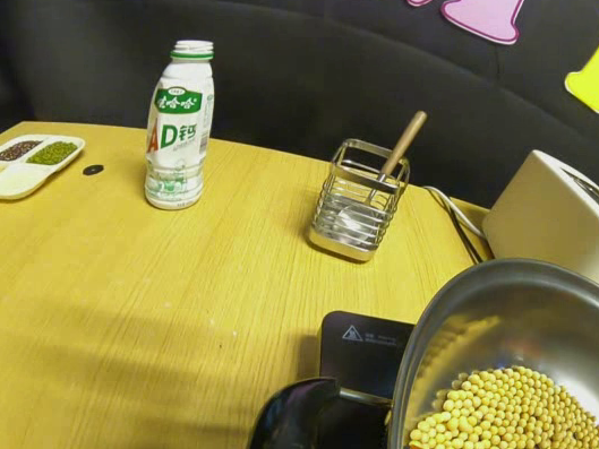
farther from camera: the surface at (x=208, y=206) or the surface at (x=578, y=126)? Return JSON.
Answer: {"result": "surface at (x=578, y=126)"}
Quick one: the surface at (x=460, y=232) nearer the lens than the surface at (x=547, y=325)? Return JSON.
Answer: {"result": false}
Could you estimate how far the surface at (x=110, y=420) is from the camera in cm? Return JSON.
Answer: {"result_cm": 17.7}
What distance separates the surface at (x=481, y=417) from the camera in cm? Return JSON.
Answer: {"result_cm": 16.0}
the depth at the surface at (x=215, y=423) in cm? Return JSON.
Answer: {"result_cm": 19.4}
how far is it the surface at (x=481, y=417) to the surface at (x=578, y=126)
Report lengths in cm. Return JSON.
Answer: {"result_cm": 72.6}
